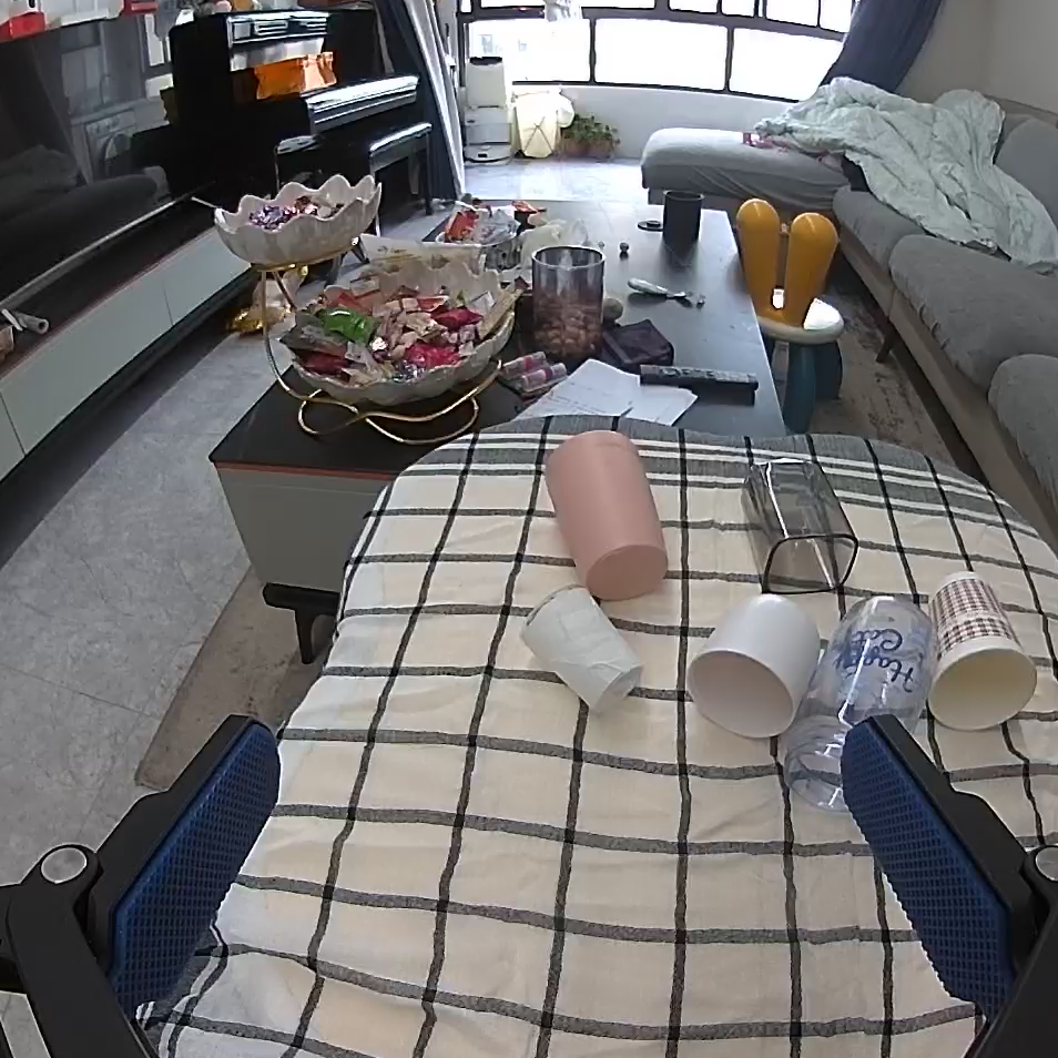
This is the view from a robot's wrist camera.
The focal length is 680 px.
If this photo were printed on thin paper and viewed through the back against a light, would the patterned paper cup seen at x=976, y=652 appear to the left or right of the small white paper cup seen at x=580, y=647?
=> Left.
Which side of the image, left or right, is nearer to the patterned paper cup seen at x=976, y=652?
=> Right.
